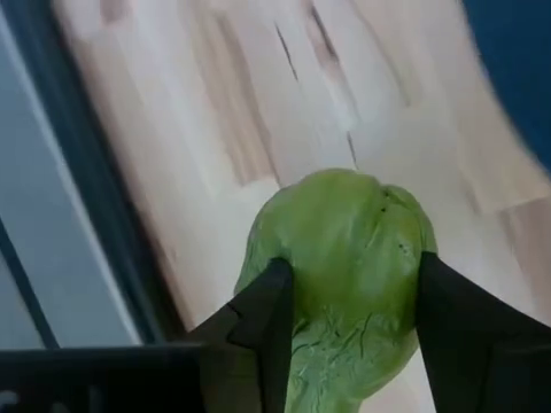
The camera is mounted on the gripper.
Between the point at (515, 177) and the green toy pepper at (339, 258), what's the distance (cm)? Round it. Answer in a sentence.
Answer:
The Euclidean distance from the point at (515, 177) to the green toy pepper at (339, 258) measures 12 cm.
What's the distance from my viewpoint to the green toy pepper at (339, 258) (cm)? Round it. Answer in a sentence.
Answer:
The green toy pepper at (339, 258) lies at roughly 10 cm from the camera.
Work out how far the point at (223, 172) is from the camera's viewpoint. Give it in cm. Round it. Answer in a sentence.
Answer:
From the viewpoint of this photo, the point at (223, 172) is 22 cm away.
how far apart the point at (223, 172) and the point at (420, 23)
Give it in cm. Round it. Answer in a sentence.
Answer:
The point at (223, 172) and the point at (420, 23) are 13 cm apart.
I'm wondering how far the point at (388, 164) is from the point at (348, 95). Give it in cm. Round it. Answer in a sentence.
Answer:
Taking depth into account, the point at (348, 95) and the point at (388, 164) are 4 cm apart.
Which has the larger distance to the camera, the point at (348, 95) or the point at (177, 254)? Answer in a sentence.
Answer:
Measured from the camera, the farther of the point at (348, 95) and the point at (177, 254) is the point at (177, 254).
Please identify which of the point at (192, 165) and the point at (515, 177) is nearest the camera. Answer in a sentence.
Answer:
In the comparison between the point at (192, 165) and the point at (515, 177), the closer to the camera is the point at (515, 177).
So how far away from us is the point at (420, 23) in this picture (cm)? Round it. Answer in a sentence.
Answer:
In camera coordinates, the point at (420, 23) has a depth of 17 cm.
